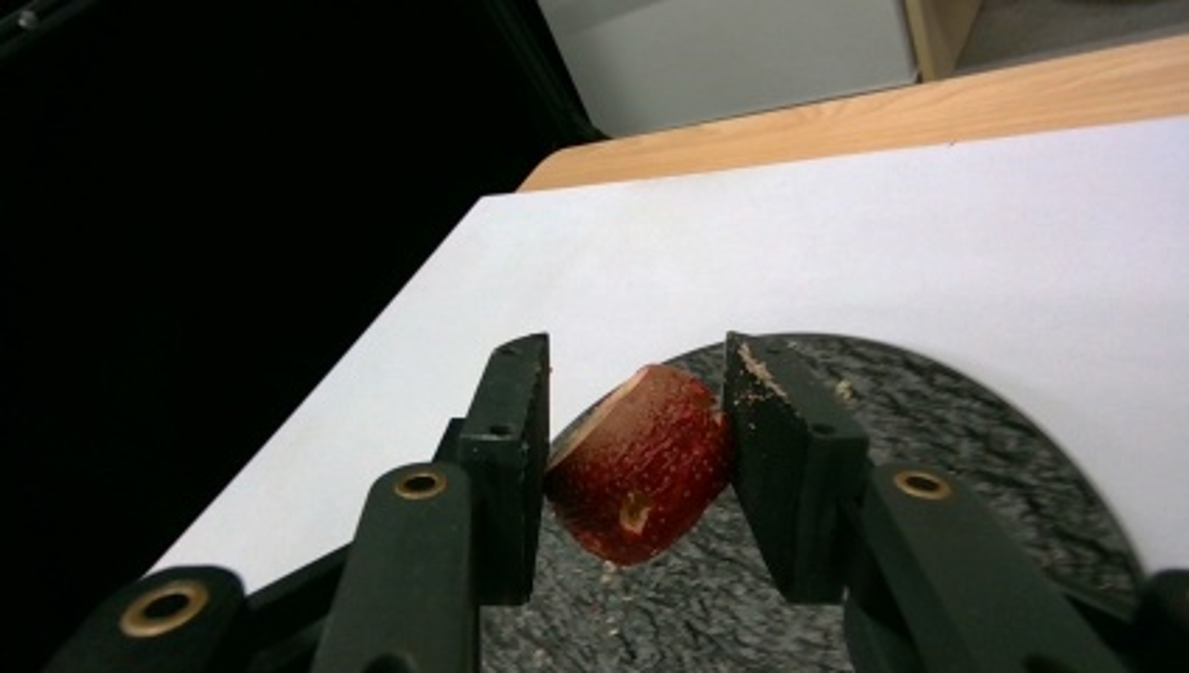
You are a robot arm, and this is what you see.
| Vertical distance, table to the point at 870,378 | 0.020 m |
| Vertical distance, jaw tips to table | 0.125 m |
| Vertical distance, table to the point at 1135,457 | 0.000 m |
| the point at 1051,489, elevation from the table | 0.020 m |
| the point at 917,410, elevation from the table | 0.019 m |
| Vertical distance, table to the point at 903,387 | 0.021 m |
